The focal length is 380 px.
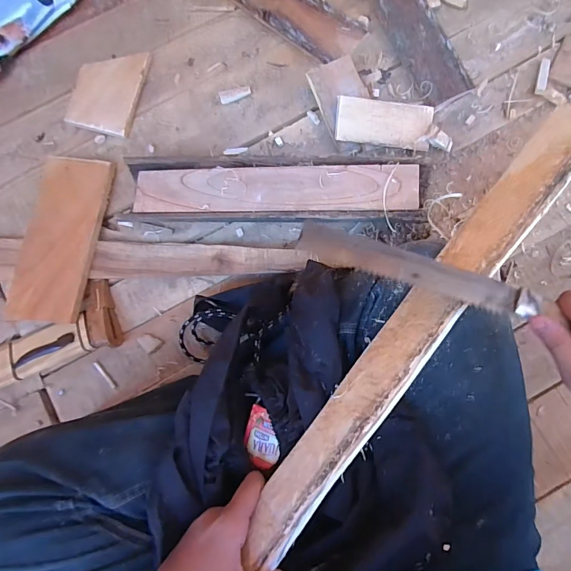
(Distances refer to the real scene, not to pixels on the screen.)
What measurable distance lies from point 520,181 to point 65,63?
69.3cm

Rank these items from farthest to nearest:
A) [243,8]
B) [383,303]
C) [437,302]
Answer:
[243,8]
[383,303]
[437,302]

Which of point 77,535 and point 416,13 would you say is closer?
point 77,535

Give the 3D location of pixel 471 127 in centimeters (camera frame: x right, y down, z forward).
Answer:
(28.6, -24.2, 53.7)

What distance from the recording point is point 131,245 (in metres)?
0.567

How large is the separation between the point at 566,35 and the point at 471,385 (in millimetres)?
582

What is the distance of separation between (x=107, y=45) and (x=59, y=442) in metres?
0.590

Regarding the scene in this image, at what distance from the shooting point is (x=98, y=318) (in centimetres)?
55.6

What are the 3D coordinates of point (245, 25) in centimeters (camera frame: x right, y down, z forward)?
(-6.0, -41.7, 59.7)

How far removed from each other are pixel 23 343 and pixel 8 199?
0.220 meters

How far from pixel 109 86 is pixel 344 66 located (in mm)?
359

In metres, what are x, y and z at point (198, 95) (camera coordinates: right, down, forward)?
(-0.131, -0.298, 0.595)

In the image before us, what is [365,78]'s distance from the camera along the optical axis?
55.7cm

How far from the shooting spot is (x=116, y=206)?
59.2cm

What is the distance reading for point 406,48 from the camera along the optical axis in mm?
536

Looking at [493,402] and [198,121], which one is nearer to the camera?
[493,402]

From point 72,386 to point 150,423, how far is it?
281mm

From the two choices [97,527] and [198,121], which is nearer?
[97,527]

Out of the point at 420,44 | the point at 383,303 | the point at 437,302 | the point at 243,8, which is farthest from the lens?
the point at 243,8

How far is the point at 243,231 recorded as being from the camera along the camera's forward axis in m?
0.570

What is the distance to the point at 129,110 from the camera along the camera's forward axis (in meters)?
0.594

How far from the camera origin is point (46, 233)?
0.558 metres

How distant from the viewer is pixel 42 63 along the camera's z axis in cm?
62.7
